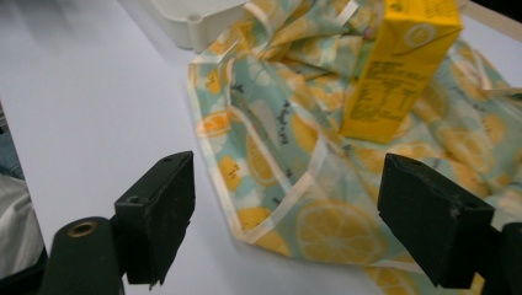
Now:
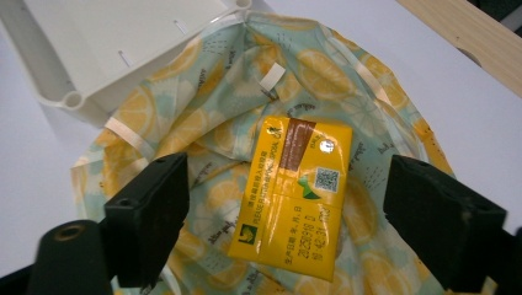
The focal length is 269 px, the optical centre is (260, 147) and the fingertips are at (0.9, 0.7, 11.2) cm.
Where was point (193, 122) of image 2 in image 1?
[298, 24]
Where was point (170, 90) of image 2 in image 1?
out of view
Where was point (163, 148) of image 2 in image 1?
[276, 37]
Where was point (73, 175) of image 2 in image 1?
[188, 70]
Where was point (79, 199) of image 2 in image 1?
[192, 89]
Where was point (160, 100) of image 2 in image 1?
out of view
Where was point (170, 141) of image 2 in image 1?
[282, 34]
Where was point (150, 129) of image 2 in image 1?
[274, 15]
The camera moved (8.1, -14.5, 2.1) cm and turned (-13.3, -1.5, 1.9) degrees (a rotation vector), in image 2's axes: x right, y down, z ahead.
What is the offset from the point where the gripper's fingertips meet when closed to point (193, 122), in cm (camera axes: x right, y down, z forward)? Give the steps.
In image 1: (298, 24)
Lens distortion: small
Corrected for the turn = (298, 24) rotated by (13.3, 1.5, -1.9) degrees = (306, -65)
Disparity in y = -65 - 122 = -187 px
Pixels from centre = -65 - 147 = -212 px
Depth = (focal length * move down - pixels from centre * move ahead) / disparity = (269 * (-14.5) - (-212) * 2.1) / (-187) = (-3900.5 - (-445.2)) / (-187) = -3455.3 / (-187) = 18.5 cm
Right of the camera = (x - centre x) * depth / focal length = (193 - 260) * 18.5 / 269 = -4.6 cm
Down from the camera = (y - centre y) * depth / focal length = (122 - 147) * 18.5 / 269 = -1.7 cm
From the fingertips = (right, down, depth) - fingertips = (-4.6, -1.7, 18.5) - (0.9, 0.7, 11.2) = (-5.5, -2.4, 7.3) cm
Would the fingertips close on that exact spot? no
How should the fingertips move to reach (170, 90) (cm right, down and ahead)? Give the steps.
In image 1: out of view, so can't triangulate
Depth by eye ≈ 17.2 cm
Right of the camera = (x - centre x) * depth / focal length = (170 - 260) * 17.2 / 269 = -5.8 cm
Down from the camera = (y - centre y) * depth / focal length = (90 - 147) * 17.2 / 269 = -3.6 cm
From the fingertips = (right, down, depth) - fingertips = (-5.8, -3.6, 17.2) - (0.9, 0.7, 11.2) = (-6.7, -4.3, 6.0) cm
Would the fingertips close on that exact spot? no
